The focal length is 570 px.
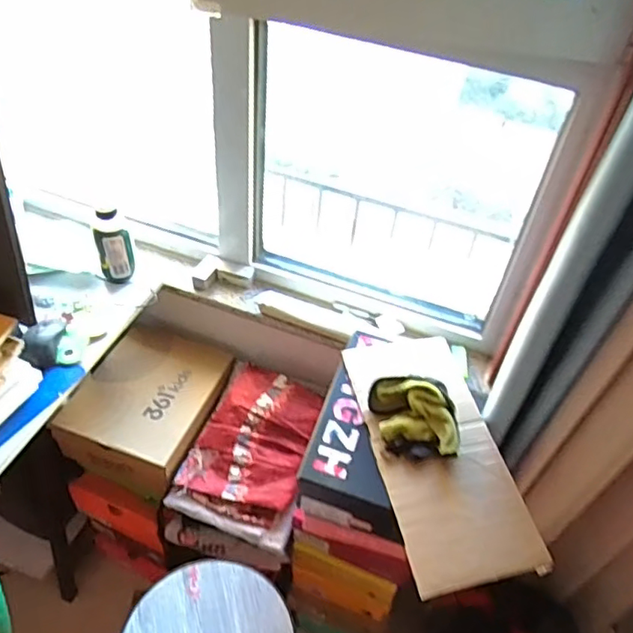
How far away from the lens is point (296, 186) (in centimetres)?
212.4

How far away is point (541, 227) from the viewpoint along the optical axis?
2.944 ft

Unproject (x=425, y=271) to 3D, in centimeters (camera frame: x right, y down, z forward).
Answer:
(37.2, -15.3, 194.8)

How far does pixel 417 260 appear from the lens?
6.632 feet

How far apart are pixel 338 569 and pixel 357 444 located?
0.40 m

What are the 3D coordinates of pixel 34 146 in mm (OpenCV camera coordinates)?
(-633, -382, 1299)

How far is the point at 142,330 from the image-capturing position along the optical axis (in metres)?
1.30

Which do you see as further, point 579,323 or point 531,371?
point 531,371

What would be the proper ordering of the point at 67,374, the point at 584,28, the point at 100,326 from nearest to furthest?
the point at 584,28, the point at 67,374, the point at 100,326

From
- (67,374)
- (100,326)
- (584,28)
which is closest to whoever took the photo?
(584,28)

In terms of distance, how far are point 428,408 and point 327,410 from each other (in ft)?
0.52

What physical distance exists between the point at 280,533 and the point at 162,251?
2.145 feet

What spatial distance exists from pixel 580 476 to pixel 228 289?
762 millimetres

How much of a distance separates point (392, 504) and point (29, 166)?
1108 millimetres

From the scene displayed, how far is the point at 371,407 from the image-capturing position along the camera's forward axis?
879 mm

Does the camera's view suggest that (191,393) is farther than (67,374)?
Yes

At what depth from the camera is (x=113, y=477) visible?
3.943 feet

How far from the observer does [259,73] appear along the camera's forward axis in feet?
3.19

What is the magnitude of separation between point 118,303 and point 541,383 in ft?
2.62

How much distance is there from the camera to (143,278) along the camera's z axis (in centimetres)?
118.3

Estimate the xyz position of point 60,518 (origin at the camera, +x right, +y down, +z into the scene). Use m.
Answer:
(-0.580, 0.458, 1.291)

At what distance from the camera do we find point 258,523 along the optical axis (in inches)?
41.71

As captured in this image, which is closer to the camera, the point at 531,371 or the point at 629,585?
the point at 531,371
